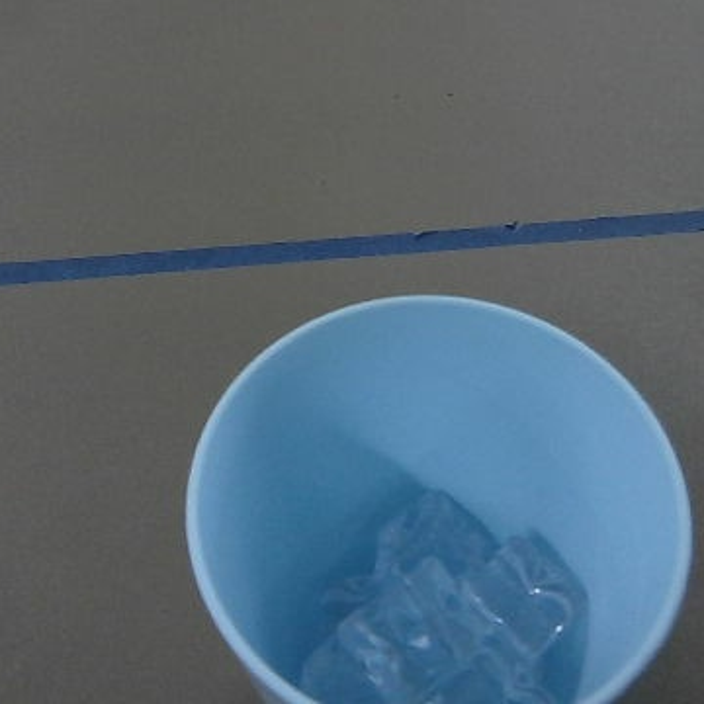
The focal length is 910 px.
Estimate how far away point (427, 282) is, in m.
0.288
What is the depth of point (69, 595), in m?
0.217
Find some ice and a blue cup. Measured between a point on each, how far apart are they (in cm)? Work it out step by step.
Ice: pixel (456, 616), depth ≈ 16.9 cm
Blue cup: pixel (386, 399), depth ≈ 18.0 cm
Gap across the image ≈ 4.0 cm
Depth gap = 18.0 - 16.9 = 1.1 cm
Straight-line distance = sqrt(gap across the image^2 + depth gap^2) = sqrt(4.0^2 + 1.1^2) = 4.1 cm
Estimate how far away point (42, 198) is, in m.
0.318
